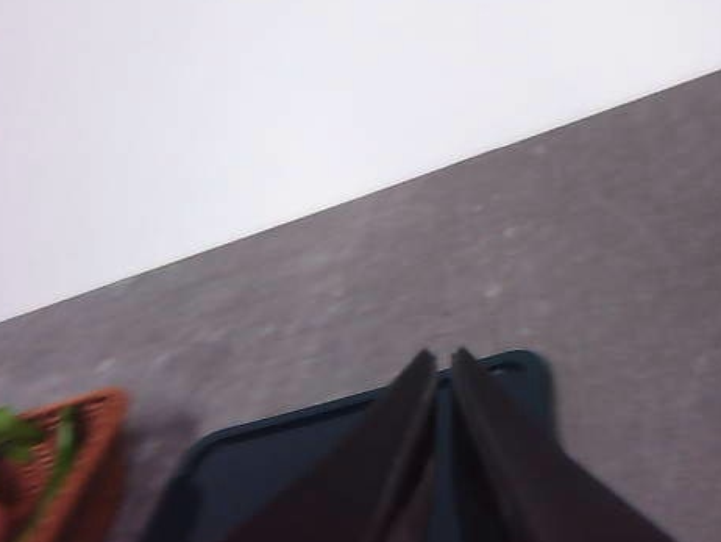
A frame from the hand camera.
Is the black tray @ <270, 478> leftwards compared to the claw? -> Yes
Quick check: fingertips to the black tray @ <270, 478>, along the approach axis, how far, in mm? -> 250mm
